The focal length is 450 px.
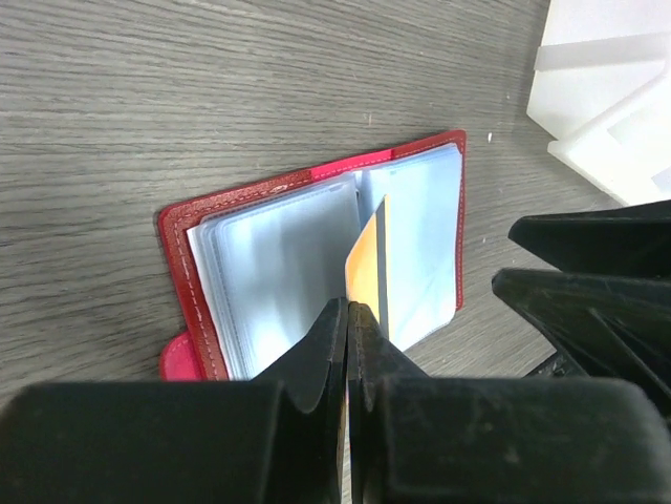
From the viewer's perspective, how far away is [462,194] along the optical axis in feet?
0.812

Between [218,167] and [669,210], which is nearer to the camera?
[218,167]

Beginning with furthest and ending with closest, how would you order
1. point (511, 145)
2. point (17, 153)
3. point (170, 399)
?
point (511, 145), point (17, 153), point (170, 399)

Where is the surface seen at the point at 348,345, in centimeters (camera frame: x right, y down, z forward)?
(0.3, 2.1, 10.3)

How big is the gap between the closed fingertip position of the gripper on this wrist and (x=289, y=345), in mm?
36

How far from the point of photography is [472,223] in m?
0.265

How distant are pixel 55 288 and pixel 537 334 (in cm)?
35.5

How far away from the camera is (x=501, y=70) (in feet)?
0.839

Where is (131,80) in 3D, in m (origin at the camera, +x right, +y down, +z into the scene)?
(-0.056, -0.047, 0.126)

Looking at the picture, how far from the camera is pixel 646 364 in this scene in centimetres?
17.1

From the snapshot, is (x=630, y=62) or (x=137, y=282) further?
(x=630, y=62)

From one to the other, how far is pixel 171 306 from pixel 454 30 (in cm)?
18.2

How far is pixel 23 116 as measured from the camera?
111 mm

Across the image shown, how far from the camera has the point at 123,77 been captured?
12.4cm

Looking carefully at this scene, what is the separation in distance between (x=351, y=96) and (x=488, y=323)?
0.193 meters

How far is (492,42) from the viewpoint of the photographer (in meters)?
0.243

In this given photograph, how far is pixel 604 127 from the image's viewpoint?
0.244 m

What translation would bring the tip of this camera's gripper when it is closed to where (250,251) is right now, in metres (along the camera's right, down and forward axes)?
(-0.031, -0.019, 0.005)

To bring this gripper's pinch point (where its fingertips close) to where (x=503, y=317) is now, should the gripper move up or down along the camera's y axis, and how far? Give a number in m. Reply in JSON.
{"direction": "down", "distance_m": 0.029}

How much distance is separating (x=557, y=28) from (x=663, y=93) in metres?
0.079

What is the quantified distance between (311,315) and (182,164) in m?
0.075

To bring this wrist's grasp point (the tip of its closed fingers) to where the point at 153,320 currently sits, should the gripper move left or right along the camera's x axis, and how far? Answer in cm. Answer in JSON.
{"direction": "left", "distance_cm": 5.9}

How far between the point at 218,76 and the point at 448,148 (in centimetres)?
12.0

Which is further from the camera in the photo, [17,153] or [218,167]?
[218,167]

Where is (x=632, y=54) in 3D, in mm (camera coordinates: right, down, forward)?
(157, -105, 231)

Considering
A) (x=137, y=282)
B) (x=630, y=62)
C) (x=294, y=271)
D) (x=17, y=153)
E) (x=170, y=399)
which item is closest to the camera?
(x=170, y=399)

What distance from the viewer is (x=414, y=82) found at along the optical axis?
0.676 feet
